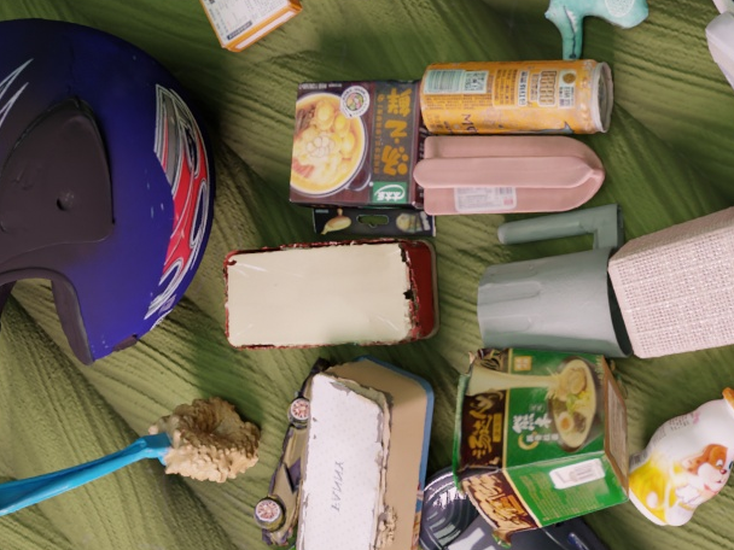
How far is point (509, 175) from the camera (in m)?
0.836
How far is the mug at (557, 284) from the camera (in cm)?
85.5
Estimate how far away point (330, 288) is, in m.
0.865
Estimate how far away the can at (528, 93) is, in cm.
87.6
